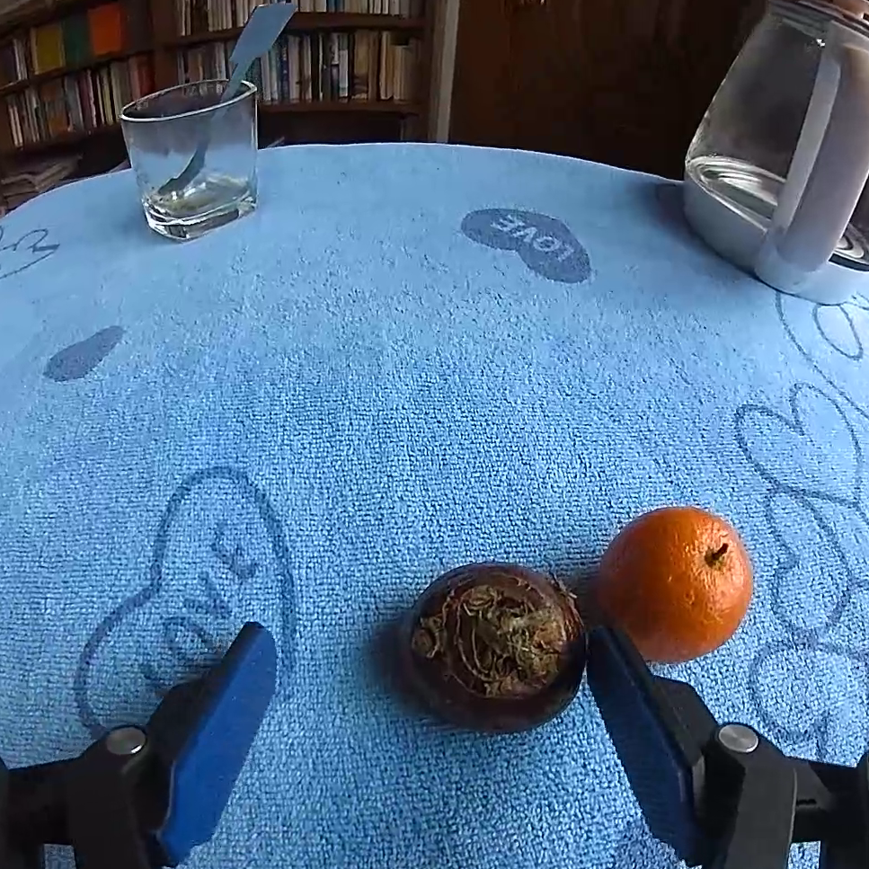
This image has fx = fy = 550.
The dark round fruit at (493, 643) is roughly 4.1 centimeters across.
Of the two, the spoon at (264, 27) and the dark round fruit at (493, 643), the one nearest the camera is the dark round fruit.
